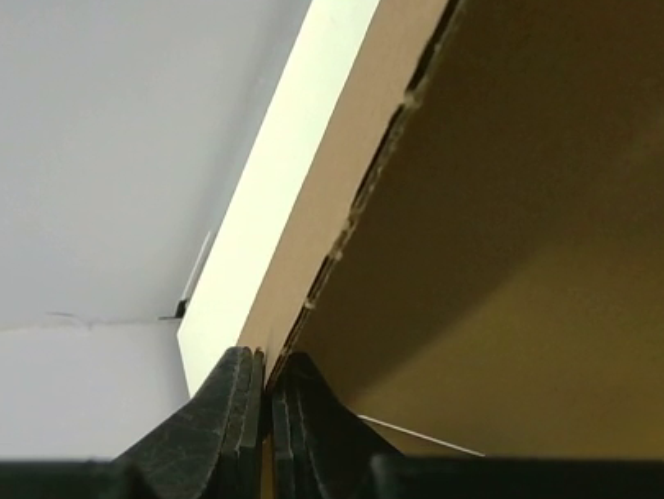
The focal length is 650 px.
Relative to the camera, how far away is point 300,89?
0.568 meters

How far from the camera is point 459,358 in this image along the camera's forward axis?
0.648 feet

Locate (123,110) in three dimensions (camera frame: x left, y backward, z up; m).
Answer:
(0.205, -0.621, 0.137)

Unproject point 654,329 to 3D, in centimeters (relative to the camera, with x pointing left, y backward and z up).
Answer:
(-8.9, -18.7, -2.2)

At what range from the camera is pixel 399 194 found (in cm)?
14.5

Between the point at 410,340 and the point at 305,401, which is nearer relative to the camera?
the point at 305,401

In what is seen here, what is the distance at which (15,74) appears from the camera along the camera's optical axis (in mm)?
543

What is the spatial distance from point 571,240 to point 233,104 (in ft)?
1.809

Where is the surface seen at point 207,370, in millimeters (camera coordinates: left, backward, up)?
(160, -814, -154)

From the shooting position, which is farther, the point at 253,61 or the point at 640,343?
the point at 253,61

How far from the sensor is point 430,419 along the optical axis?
0.227 meters

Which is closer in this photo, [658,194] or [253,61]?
[658,194]

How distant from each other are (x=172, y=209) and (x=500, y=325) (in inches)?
25.18

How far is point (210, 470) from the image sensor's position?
2.89 inches

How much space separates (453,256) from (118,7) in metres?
0.468

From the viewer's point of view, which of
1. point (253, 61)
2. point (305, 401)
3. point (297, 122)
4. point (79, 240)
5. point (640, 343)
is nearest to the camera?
point (305, 401)

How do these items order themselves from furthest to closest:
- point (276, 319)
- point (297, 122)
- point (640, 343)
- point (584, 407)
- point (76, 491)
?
point (297, 122) → point (584, 407) → point (640, 343) → point (276, 319) → point (76, 491)

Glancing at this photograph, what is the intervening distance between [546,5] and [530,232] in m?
0.059

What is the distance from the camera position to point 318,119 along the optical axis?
53.8 centimetres

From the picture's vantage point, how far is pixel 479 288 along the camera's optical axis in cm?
17.2

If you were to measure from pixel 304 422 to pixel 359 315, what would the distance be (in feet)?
0.267

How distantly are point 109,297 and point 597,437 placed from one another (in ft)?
2.505

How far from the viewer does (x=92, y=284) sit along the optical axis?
33.19 inches
